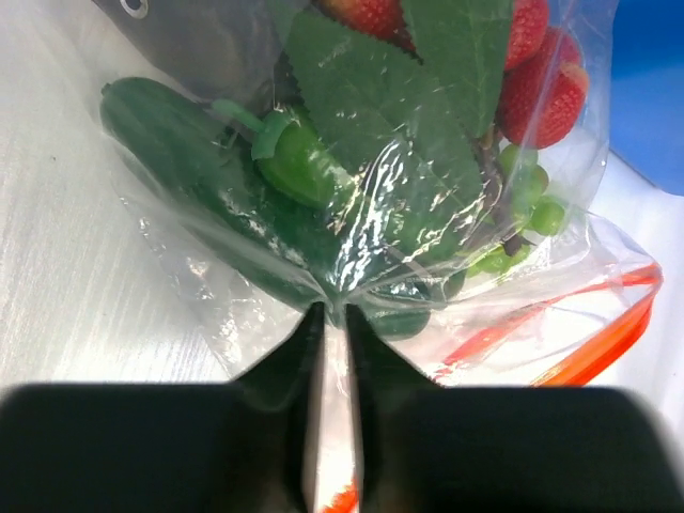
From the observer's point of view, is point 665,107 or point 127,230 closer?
point 127,230

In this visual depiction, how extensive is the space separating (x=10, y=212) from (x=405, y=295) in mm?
147

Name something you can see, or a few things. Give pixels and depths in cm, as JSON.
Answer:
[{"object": "dark green cucumber", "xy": [192, 161], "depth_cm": 13.7}]

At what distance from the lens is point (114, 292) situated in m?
0.17

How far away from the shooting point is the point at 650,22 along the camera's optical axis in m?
0.19

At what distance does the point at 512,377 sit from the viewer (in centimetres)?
28.3

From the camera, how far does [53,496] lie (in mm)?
28

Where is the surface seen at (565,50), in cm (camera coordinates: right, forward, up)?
(9.1, 16.8, 8.5)

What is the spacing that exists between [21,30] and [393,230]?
144 mm

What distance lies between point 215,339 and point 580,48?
203 mm

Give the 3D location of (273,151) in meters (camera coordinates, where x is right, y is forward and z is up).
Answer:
(-0.023, 0.137, 0.036)

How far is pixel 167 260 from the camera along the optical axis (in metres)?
0.17

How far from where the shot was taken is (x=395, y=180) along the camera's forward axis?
0.14m

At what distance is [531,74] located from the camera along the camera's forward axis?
16.2 cm

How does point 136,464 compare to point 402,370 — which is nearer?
point 136,464

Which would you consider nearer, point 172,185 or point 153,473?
point 153,473

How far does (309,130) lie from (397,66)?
3.5 cm

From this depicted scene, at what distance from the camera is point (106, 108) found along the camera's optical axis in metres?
0.14
